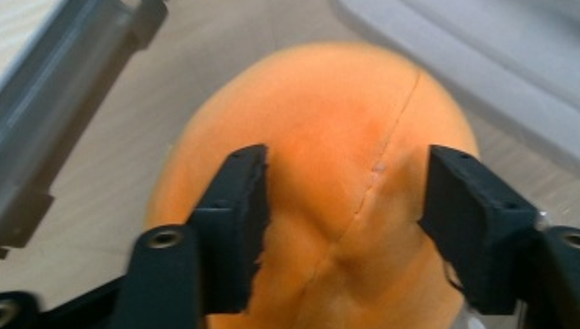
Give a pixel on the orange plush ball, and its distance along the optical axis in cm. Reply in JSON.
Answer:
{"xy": [329, 190], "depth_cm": 10.6}

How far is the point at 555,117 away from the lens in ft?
0.73

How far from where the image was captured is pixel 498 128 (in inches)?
8.82

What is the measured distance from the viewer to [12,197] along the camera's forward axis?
10.4 centimetres

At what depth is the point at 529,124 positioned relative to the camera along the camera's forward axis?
0.22 metres

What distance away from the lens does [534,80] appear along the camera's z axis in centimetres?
23.3

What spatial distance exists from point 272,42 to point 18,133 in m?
0.18

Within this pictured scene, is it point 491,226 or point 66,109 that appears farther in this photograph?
point 66,109

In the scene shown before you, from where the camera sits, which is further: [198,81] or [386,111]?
[198,81]

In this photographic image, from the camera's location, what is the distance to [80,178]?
0.750 feet

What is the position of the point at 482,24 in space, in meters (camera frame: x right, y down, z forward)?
(0.135, -0.098, 0.249)

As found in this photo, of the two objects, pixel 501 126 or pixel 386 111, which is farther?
pixel 501 126

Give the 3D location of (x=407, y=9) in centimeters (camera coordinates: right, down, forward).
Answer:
(8.4, -11.0, 25.7)

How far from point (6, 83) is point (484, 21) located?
0.27 meters

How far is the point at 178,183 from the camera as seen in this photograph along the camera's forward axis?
4.25 inches

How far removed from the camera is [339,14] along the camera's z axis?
25.9 cm

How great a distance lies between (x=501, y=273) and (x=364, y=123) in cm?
5.7
